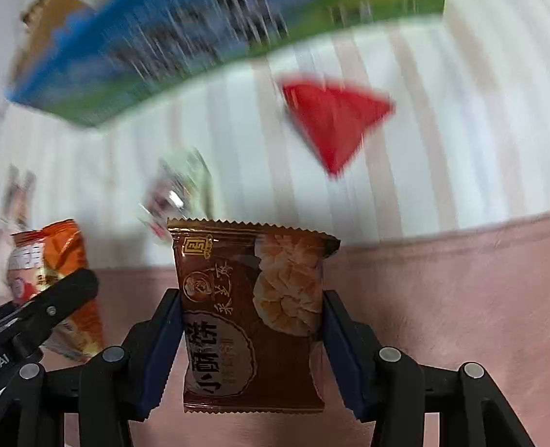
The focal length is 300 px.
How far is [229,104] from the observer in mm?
199

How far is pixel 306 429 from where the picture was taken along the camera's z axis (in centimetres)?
17.8

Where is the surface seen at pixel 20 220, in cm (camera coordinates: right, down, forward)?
(-33.4, -0.2, 28.9)

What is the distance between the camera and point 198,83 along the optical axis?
209 millimetres

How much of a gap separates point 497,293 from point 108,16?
277mm

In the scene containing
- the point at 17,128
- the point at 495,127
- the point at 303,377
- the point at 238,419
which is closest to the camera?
the point at 303,377

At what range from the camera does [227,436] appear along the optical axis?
0.194m

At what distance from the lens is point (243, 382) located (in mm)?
98

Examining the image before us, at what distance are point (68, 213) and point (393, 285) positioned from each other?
299mm

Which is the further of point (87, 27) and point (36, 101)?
point (36, 101)

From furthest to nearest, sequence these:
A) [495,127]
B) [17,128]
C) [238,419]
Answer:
1. [17,128]
2. [238,419]
3. [495,127]

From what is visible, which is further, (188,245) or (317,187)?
(317,187)

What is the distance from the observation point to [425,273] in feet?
0.527

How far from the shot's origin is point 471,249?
14.8 cm

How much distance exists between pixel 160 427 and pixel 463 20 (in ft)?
1.346

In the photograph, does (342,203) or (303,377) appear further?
(342,203)

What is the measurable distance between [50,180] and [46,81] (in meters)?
0.148

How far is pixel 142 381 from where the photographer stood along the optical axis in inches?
2.48

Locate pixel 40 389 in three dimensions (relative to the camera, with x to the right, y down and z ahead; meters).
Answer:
(-0.057, 0.042, 0.048)

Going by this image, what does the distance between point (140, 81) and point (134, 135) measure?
0.161 feet

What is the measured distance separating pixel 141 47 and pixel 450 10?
0.213 metres

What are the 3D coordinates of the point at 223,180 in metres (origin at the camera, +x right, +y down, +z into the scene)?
(-0.034, -0.028, 0.197)

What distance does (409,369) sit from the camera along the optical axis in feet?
0.217
